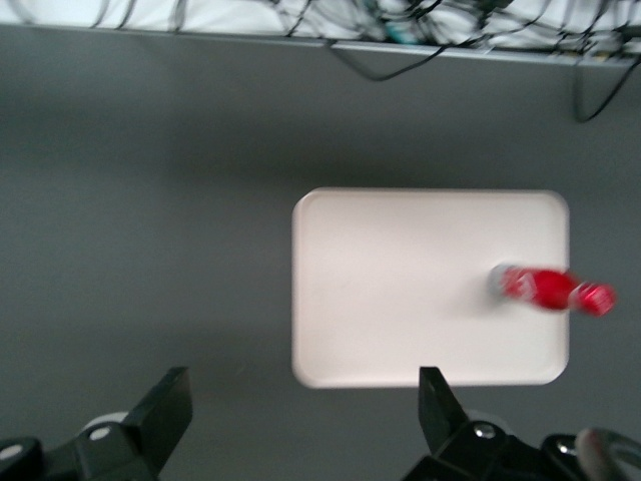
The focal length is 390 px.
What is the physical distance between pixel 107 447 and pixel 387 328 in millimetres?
470

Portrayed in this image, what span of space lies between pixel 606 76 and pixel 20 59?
0.823 metres

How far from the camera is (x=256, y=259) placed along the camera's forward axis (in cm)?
52.8

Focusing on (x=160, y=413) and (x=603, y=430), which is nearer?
(x=160, y=413)

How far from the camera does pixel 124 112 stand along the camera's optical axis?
52.3 centimetres

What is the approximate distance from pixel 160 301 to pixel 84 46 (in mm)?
363

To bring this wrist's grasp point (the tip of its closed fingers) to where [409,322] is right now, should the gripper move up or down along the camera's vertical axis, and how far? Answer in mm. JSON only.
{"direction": "down", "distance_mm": 59}

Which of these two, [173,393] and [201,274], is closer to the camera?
[173,393]

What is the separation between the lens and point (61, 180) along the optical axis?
20.37 inches

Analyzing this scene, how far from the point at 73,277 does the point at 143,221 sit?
0.119m

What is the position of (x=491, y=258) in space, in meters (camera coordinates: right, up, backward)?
(0.235, -0.024, -0.543)

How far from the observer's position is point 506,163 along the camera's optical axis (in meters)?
0.546

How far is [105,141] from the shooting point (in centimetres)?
52.1

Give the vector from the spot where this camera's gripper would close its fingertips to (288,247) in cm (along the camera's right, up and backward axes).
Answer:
(-4.0, 4.5, -37.5)

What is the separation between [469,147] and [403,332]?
0.905 ft

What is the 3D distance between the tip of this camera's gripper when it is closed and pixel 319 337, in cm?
38.4

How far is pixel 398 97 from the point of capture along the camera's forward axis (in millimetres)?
542

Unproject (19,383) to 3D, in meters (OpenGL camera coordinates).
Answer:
(-0.408, -0.190, -0.510)

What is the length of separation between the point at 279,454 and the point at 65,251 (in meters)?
0.401

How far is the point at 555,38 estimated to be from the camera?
56.6 cm

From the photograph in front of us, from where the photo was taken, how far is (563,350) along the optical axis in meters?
0.543

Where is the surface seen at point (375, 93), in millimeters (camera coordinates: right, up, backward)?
(70, 207, -540)

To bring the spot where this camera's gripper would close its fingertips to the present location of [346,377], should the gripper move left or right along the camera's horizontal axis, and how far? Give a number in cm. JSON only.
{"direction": "right", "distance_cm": 3.9}

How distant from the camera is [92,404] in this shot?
514mm
